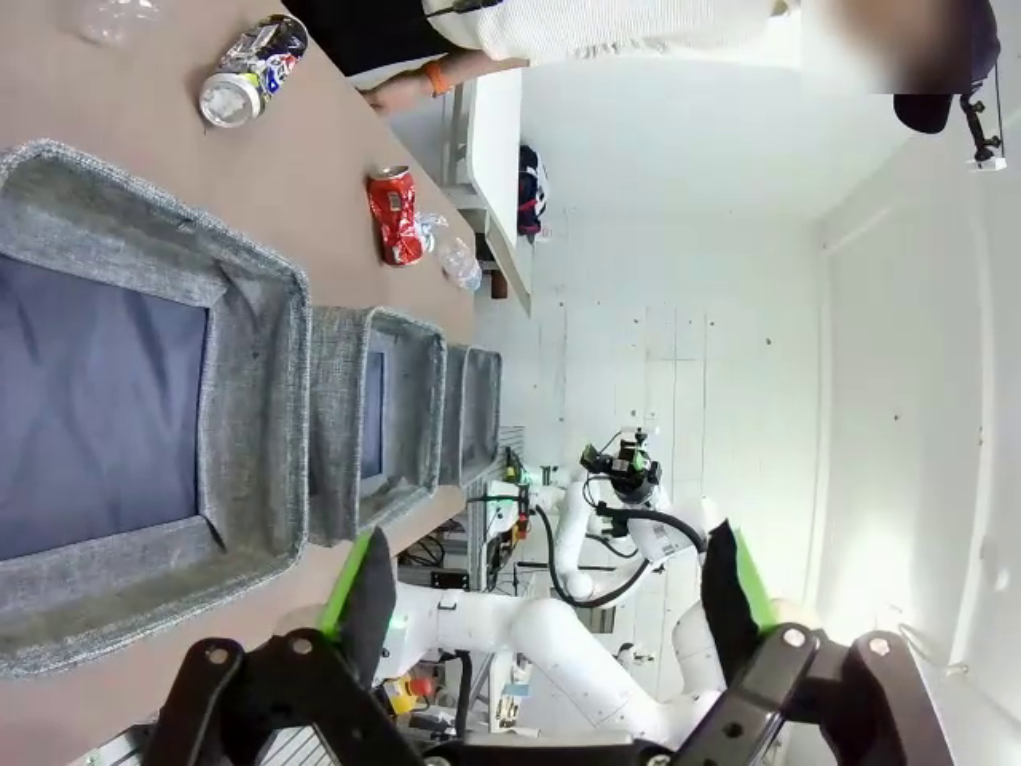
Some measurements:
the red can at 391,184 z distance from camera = 0.667 meters
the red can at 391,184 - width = 0.049 meters
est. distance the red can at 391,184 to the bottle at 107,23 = 0.438 meters
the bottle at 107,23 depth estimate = 0.242 meters
